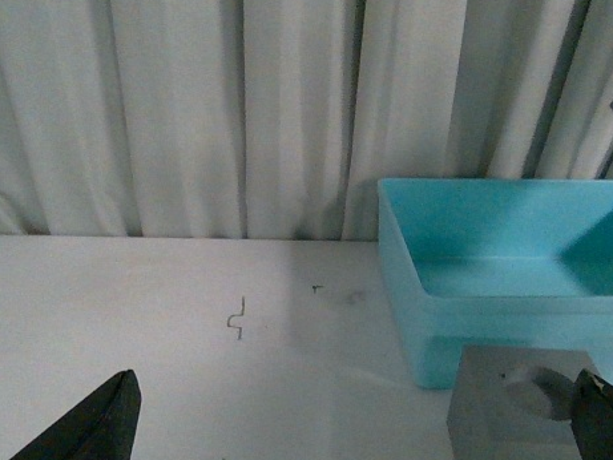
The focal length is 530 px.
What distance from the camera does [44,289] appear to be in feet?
1.869

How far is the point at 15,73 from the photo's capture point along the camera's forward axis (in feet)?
1.830

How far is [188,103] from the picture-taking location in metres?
0.583

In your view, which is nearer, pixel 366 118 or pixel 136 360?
pixel 136 360

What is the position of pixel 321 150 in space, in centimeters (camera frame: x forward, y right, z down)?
(61.2, 1.6, -8.9)

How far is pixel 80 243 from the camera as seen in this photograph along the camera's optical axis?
653 millimetres

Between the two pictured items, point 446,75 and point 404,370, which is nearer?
point 404,370

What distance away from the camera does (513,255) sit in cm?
64.7

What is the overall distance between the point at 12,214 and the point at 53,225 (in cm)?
5.8

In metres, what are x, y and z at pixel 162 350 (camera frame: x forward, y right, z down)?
(0.493, -0.136, 0.114)

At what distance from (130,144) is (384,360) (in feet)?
1.214

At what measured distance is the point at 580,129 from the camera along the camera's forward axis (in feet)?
1.986

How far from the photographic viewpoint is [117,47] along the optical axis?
0.553m

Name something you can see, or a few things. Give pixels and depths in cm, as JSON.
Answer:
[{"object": "round-recess cube", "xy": [524, 448], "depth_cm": 30.6}]

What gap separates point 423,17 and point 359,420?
0.386 meters

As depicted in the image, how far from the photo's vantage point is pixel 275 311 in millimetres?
546

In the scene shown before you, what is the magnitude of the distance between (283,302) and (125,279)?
18.2 centimetres

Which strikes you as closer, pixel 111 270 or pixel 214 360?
pixel 214 360
